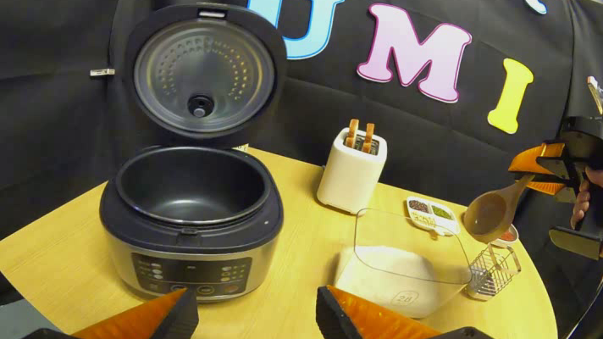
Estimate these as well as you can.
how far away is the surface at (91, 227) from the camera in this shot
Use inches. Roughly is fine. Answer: 14 inches
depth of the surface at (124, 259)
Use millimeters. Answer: 230 millimeters
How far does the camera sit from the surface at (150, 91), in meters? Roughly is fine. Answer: 0.35 meters
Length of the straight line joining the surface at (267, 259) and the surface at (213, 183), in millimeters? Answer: 192 millimeters
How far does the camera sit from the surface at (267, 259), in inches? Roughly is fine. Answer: 12 inches
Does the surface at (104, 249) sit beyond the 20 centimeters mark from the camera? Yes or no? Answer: yes
